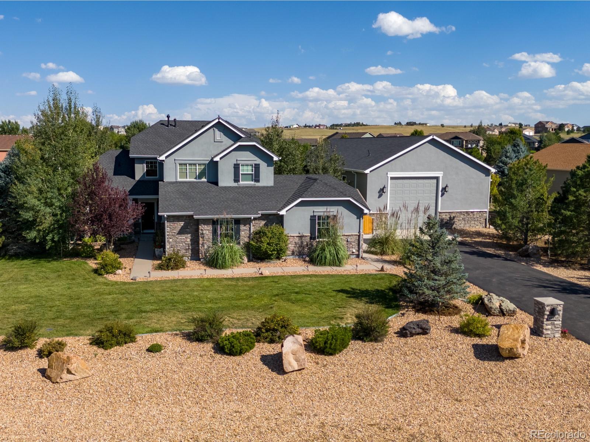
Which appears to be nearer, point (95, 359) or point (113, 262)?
point (95, 359)

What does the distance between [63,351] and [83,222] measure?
34.4 ft

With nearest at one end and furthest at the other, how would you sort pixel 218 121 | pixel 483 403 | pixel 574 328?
pixel 483 403 < pixel 574 328 < pixel 218 121

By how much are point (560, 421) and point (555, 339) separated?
4.01 m

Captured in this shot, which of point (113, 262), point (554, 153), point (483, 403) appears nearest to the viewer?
point (483, 403)

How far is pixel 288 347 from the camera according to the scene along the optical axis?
1173cm

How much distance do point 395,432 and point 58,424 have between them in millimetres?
6727

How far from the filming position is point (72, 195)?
2295 cm

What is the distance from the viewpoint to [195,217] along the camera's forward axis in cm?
2134

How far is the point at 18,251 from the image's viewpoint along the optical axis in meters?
23.6

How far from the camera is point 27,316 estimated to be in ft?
49.1

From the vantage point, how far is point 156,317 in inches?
582

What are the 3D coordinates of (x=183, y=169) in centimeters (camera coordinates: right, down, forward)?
(-613, -285, 2611)

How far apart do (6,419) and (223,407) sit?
434 centimetres

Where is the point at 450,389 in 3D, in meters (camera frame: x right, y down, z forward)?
(3.60, 3.91, 11.05)

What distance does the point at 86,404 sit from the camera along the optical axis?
401 inches

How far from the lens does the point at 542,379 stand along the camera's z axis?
1145cm

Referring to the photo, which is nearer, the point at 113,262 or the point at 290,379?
the point at 290,379

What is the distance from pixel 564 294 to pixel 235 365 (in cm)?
1242

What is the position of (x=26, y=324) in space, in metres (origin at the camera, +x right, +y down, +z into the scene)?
(-7.13, 2.75, 12.62)

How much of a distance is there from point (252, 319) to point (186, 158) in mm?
13677

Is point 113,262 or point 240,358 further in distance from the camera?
point 113,262

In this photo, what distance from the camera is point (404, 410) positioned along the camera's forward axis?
10.2 metres
